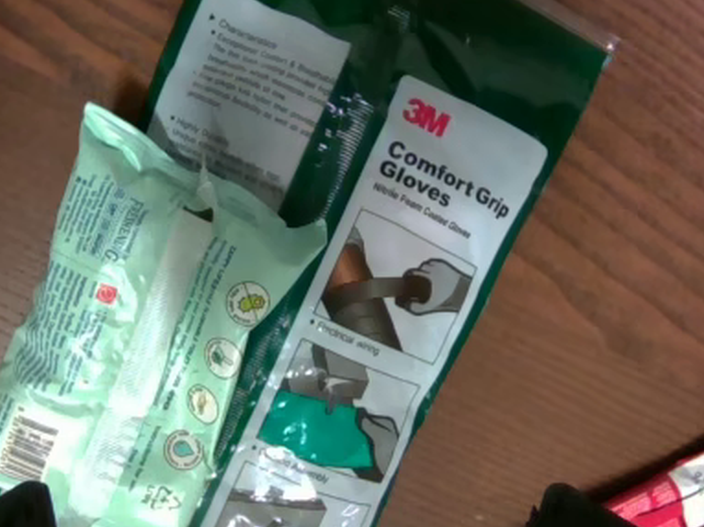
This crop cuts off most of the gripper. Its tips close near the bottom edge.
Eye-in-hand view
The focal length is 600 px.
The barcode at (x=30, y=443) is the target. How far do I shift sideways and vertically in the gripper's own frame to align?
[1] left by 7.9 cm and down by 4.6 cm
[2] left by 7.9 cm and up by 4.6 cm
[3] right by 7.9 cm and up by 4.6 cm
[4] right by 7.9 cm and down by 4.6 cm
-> 1
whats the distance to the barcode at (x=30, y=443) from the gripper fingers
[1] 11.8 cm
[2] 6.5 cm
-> 1
